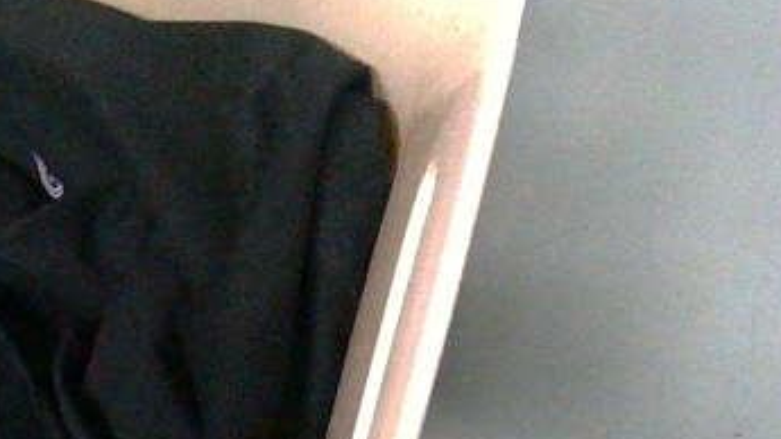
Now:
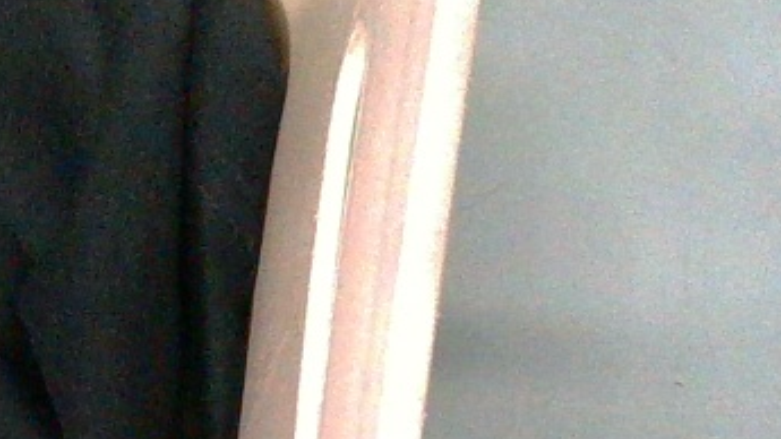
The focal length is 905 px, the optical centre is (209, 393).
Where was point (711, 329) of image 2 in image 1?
[771, 365]
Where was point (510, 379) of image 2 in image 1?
[561, 399]
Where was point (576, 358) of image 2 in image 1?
[628, 384]
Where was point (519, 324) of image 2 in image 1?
[574, 347]
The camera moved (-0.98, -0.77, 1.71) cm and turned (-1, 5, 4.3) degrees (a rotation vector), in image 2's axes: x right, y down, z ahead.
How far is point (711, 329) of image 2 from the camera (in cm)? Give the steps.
Same point in image 1: (771, 365)
Lens distortion: small
Corrected for the turn = (771, 365) rotated by (1, -5, -4.3) degrees = (664, 314)
Shift in x = 664 - 711 = -47 px
Pixels from centre = 664 - 209 = 455 px
Depth = (focal length * move right - pixels from centre * move ahead) / shift = (905 * (-0.98) - 455 * 1.71) / (-47) = (-886.9 - 778.05) / (-47) = -1664.95 / (-47) = 35.4 cm
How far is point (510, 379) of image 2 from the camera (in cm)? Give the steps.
Same point in image 1: (561, 399)
Lens distortion: small
Corrected for the turn = (561, 399) rotated by (1, -5, -4.3) degrees = (472, 361)
Shift in x = 472 - 510 = -38 px
Pixels from centre = 472 - 209 = 263 px
Depth = (focal length * move right - pixels from centre * move ahead) / shift = (905 * (-0.98) - 263 * 1.71) / (-38) = (-886.9 - 449.73) / (-38) = -1336.63 / (-38) = 35.2 cm
